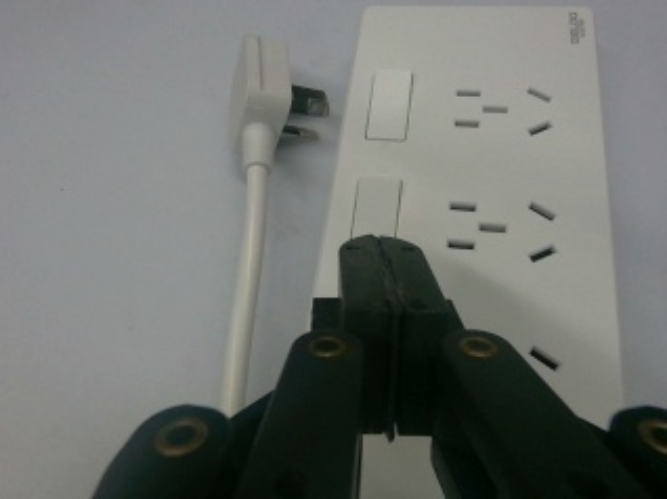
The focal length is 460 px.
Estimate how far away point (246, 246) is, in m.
0.143
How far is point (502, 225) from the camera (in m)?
0.136
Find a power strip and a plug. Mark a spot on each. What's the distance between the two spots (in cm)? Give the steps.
Power strip: at (472, 172), depth: about 14.4 cm
Plug: at (267, 97), depth: about 15.5 cm
Gap across the image: about 7.2 cm
Depth gap = 15.5 - 14.4 = 1.1 cm
Straight-line distance = sqrt(gap across the image^2 + depth gap^2) = sqrt(7.2^2 + 1.1^2) = 7.3 cm
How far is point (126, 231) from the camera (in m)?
0.183
